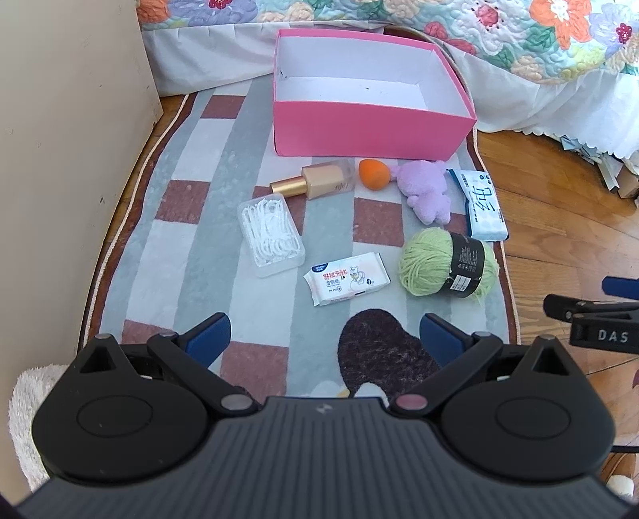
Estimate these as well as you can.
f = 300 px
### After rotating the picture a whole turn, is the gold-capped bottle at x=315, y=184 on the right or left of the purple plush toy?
Left

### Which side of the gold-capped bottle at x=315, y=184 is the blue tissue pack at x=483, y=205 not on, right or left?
Left

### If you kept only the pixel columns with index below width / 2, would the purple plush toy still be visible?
No

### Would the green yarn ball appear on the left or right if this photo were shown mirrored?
Left

